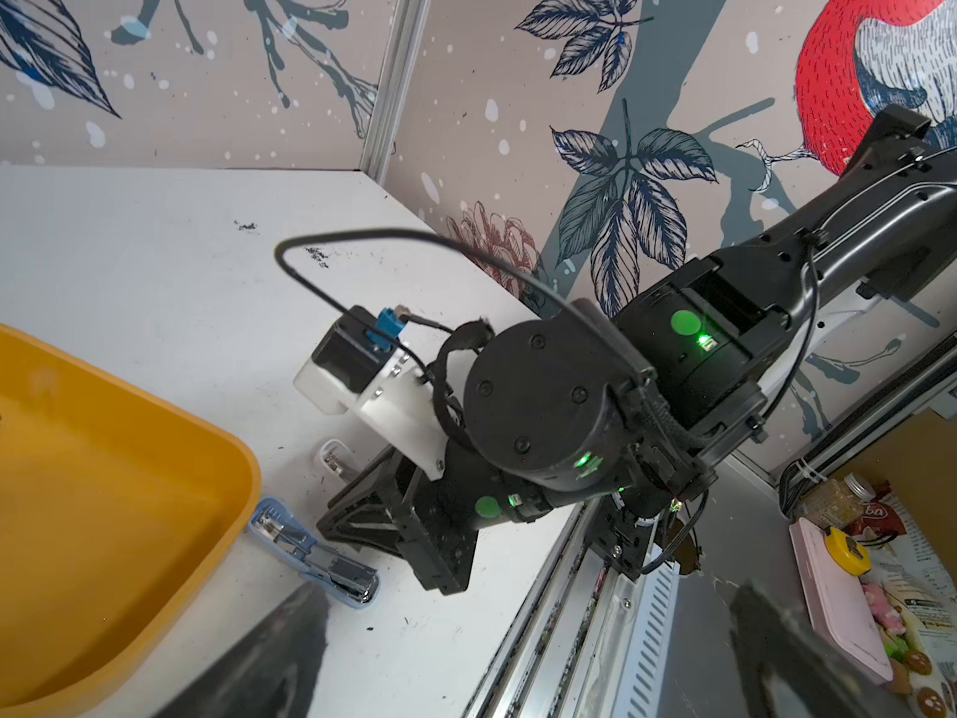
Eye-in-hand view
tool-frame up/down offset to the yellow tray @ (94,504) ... Down 12.4 centimeters.
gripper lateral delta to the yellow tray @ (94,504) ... Left 29.7 centimeters.
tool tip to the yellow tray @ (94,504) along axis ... 15.9 centimeters.
